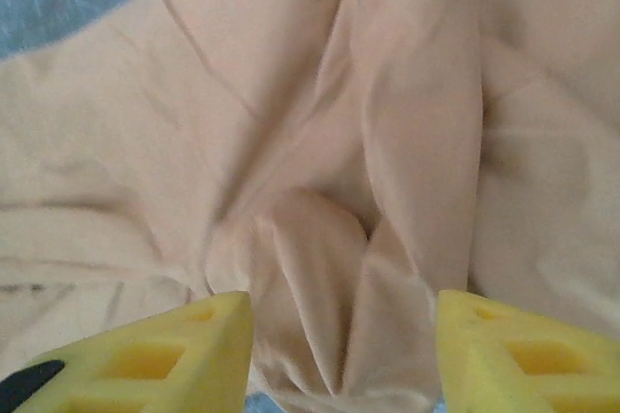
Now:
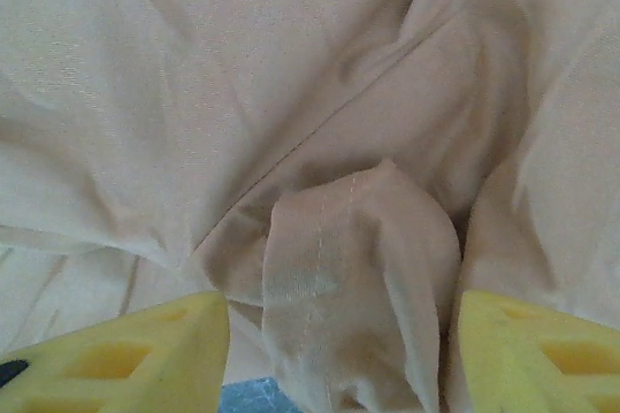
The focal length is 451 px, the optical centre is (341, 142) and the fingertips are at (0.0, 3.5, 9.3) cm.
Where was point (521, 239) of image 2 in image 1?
[395, 235]
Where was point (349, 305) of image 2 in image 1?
[272, 302]
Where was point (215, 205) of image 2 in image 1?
[206, 238]
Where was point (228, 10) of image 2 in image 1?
[194, 106]
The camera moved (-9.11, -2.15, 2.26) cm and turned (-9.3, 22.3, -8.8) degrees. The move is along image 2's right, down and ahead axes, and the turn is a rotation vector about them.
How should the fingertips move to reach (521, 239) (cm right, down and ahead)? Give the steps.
Same point in image 1: (395, 235)
Lens distortion: small
Corrected for the turn = (395, 235) rotated by (9.3, -22.3, 8.8) degrees = (208, 155)
Parallax in x = 208 - 521 = -313 px
Pixels from centre = 208 - 341 = -133 px
Depth = (focal length * move right - pixels from centre * move ahead) / parallax = (451 * (-9.11) - (-133) * 2.26) / (-313) = (-4108.61 - (-300.58)) / (-313) = -3808.03 / (-313) = 12.2 cm
Right of the camera = (x - centre x) * depth / focal length = (521 - 341) * 12.2 / 451 = 4.9 cm
Down from the camera = (y - centre y) * depth / focal length = (239 - 142) * 12.2 / 451 = 2.6 cm
Offset = (right, down, depth) - fingertips = (4.9, 2.6, 12.2) - (0.0, 3.5, 9.3) = (4.9, -0.9, 2.9) cm
If I closed now, would that point be between the fingertips? no
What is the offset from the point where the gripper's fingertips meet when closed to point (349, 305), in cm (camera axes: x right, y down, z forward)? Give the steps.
Same point in image 1: (272, 302)
Lens distortion: small
Corrected for the turn = (272, 302) rotated by (9.3, -22.3, 8.8) degrees = (56, 213)
Parallax in x = 56 - 349 = -293 px
Pixels from centre = 56 - 341 = -285 px
Depth = (focal length * move right - pixels from centre * move ahead) / parallax = (451 * (-9.11) - (-285) * 2.26) / (-293) = (-4108.61 - (-644.1)) / (-293) = -3464.51 / (-293) = 11.8 cm
Right of the camera = (x - centre x) * depth / focal length = (349 - 341) * 11.8 / 451 = 0.2 cm
Down from the camera = (y - centre y) * depth / focal length = (305 - 142) * 11.8 / 451 = 4.3 cm
Offset = (right, down, depth) - fingertips = (0.2, 4.3, 11.8) - (0.0, 3.5, 9.3) = (0.2, 0.8, 2.5) cm
If I closed now, would that point be between the fingertips? no
